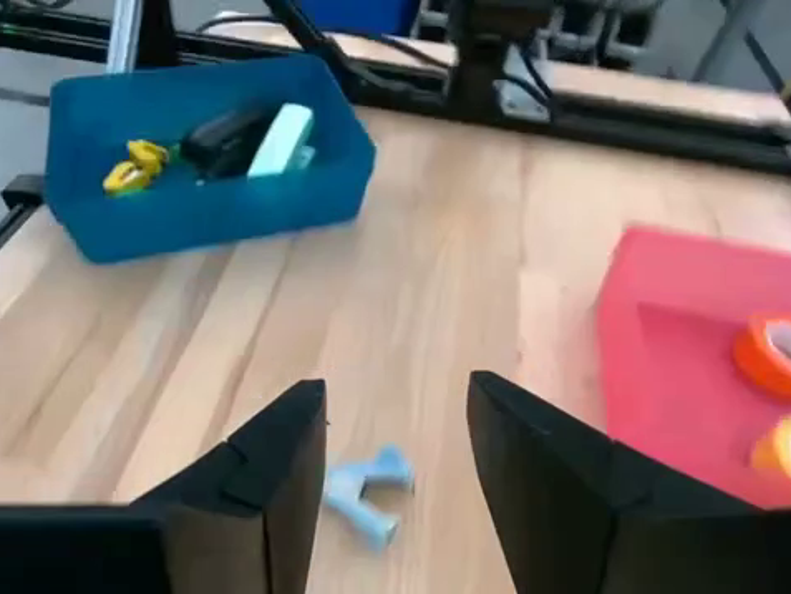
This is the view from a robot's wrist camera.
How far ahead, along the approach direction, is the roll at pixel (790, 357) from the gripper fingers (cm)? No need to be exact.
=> about 25 centimetres
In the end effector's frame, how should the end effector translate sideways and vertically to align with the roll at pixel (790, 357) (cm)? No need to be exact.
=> right: 31 centimetres / down: 12 centimetres
